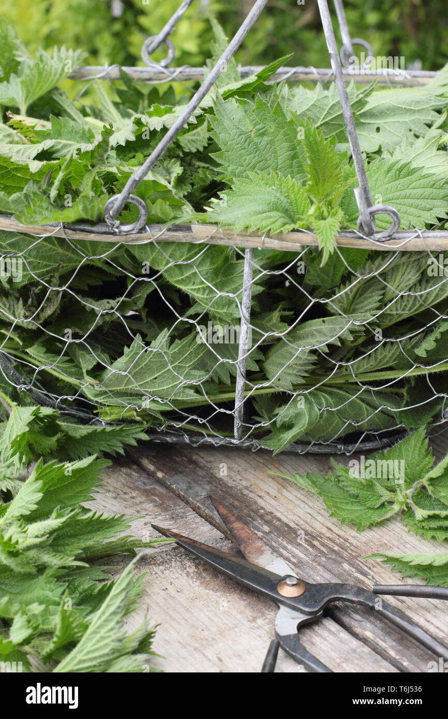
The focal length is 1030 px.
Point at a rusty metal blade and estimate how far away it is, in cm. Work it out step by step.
Position in the image: (233, 566)
Edges: (152, 524), (295, 600)
Size in the image = sqrt((295 - 152)^2 + (600 - 524)^2) = 162 px
Actual size ≈ 10.0 cm
Distance = focal length * actual size / size in the image = 1030 * 10.0 / 162 = 63.6 cm
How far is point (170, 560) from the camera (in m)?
0.670
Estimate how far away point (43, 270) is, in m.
0.704
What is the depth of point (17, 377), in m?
0.761
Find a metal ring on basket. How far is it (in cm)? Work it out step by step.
Position in the image: (131, 225)
Edges: (104, 217), (147, 214)
Size in the image = sqrt((147 - 104)^2 + (217 - 214)^2) = 43 px
Actual size ≈ 2.7 cm
Distance = focal length * actual size / size in the image = 1030 * 2.7 / 43 = 64.7 cm
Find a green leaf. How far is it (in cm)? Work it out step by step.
Position in the image: (103, 632)
Edges: (77, 672), (132, 566)
Size in the image = sqrt((132 - 77)^2 + (672 - 566)^2) = 119 px
Actual size ≈ 6.6 cm
Distance = focal length * actual size / size in the image = 1030 * 6.6 / 119 = 57.1 cm
